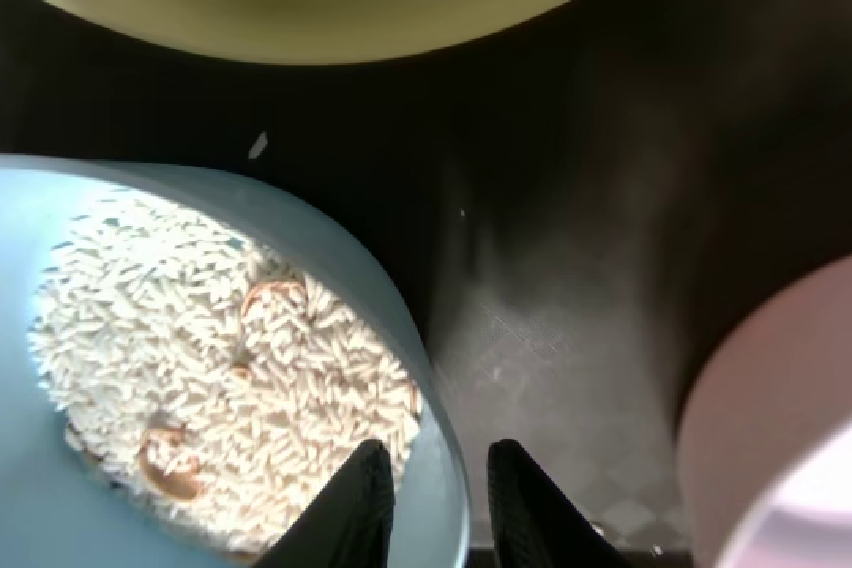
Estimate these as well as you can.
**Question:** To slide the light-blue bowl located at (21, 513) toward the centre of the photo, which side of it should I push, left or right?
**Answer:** left

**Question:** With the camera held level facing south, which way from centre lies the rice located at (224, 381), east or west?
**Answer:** east

